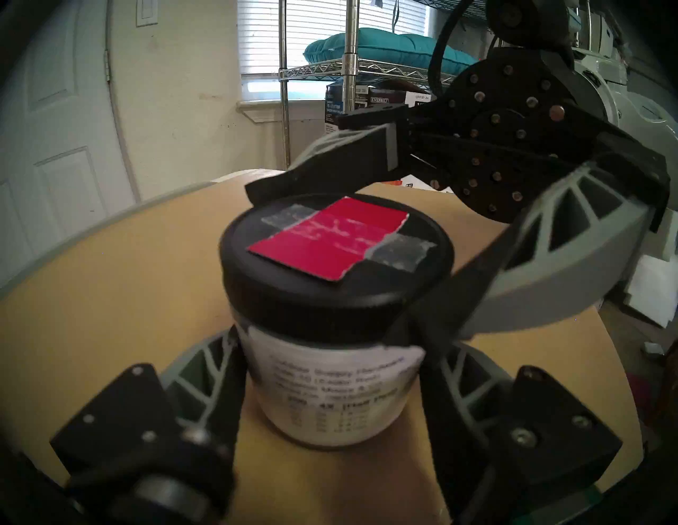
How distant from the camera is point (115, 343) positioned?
128 mm

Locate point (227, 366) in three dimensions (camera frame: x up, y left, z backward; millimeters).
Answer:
(-35, 36, -81)

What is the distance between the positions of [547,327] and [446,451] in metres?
0.139

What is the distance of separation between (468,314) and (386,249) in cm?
3.3

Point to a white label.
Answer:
(329, 384)

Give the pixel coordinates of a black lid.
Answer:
(311, 299)

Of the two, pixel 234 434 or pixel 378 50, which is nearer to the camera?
pixel 234 434

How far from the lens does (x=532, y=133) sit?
10.0cm

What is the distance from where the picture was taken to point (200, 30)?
637 millimetres

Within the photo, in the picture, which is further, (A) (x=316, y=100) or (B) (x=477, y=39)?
(B) (x=477, y=39)

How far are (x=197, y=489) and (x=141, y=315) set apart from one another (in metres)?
0.143

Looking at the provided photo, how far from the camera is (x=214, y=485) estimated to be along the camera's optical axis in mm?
47

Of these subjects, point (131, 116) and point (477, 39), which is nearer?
point (131, 116)

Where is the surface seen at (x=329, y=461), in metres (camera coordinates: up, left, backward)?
(-0.078, 0.003, -0.092)

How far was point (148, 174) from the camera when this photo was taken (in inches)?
31.36

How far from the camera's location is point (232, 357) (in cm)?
8.6

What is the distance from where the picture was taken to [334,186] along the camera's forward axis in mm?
121

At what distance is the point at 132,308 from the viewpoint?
153 mm

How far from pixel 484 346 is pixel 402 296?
115mm
